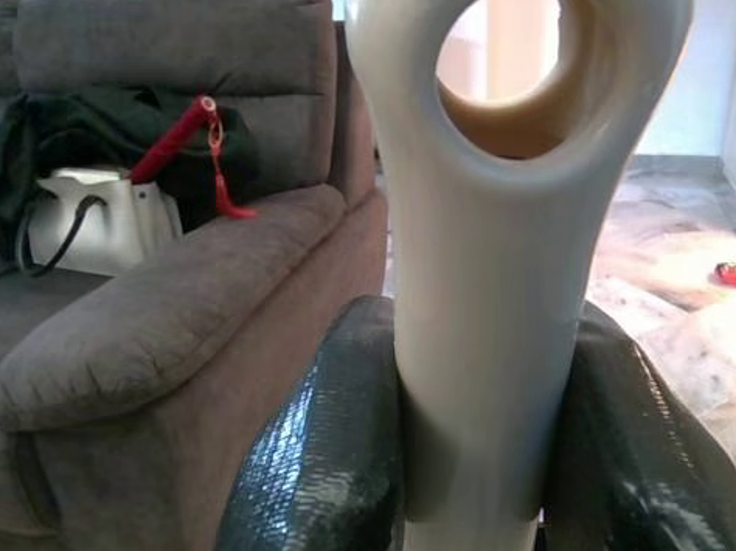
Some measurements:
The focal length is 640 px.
### Give me the depth of the spot at pixel x=538, y=446.
2.9 inches.

### is the spot at pixel x=575, y=393 closer than 1.4 inches to the camera
No.

### Tell me the distance between the camera and the spot at pixel x=224, y=418.
34.9 inches.

